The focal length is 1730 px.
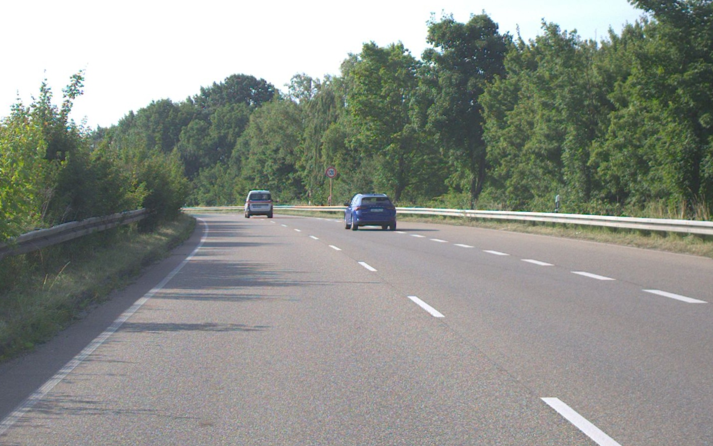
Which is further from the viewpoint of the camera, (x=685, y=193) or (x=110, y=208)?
(x=685, y=193)

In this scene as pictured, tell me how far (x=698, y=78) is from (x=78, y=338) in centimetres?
3364

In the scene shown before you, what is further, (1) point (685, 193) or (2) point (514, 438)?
(1) point (685, 193)

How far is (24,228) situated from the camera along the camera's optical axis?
19.9 meters

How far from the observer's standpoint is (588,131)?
63751 mm

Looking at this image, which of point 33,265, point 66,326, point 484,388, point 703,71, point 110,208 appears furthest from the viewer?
point 703,71

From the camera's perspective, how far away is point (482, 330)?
62.7ft

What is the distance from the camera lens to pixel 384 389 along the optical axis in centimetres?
1344

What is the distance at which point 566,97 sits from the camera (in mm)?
64762

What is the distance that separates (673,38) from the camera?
48.9 m

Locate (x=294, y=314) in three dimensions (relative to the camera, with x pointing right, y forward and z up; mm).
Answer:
(-766, 21508, -1121)

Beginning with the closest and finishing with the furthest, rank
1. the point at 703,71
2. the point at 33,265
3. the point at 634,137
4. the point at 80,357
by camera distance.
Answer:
1. the point at 80,357
2. the point at 33,265
3. the point at 703,71
4. the point at 634,137

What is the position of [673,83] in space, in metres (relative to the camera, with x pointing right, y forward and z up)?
(8.94, 49.13, 3.89)

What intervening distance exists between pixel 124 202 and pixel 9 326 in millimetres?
16775

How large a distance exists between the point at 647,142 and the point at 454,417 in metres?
46.1

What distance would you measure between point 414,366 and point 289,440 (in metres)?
4.41

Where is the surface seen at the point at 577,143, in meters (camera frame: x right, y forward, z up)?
(8.58, 67.47, 3.09)

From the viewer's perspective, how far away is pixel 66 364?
603 inches

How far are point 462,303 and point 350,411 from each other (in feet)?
38.7

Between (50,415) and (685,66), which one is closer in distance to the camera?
(50,415)

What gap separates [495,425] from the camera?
11.4 m

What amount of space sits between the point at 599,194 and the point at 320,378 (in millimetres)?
51014

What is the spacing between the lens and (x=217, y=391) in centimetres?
1327
